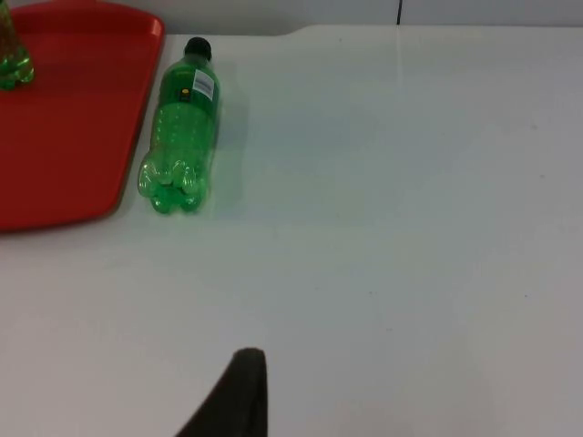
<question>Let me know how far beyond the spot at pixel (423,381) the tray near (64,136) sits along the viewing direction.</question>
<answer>by 18.6 centimeters</answer>
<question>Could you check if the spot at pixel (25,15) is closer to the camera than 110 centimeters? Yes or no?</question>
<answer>Yes.</answer>
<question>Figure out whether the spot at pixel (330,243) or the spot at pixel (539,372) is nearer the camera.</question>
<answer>The spot at pixel (539,372) sits closer.</answer>
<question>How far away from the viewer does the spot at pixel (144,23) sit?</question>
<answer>Approximately 70.3 centimeters.</answer>
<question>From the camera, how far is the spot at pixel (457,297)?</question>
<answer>The camera is 44.6 centimeters from the spot at pixel (457,297).</answer>
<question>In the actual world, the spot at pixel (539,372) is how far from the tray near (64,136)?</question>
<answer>It's about 49.9 centimeters.</answer>
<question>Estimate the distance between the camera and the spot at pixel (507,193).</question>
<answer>51.7 centimeters, roughly.</answer>
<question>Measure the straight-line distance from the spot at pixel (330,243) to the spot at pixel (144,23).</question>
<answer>The distance is about 41.2 centimeters.</answer>
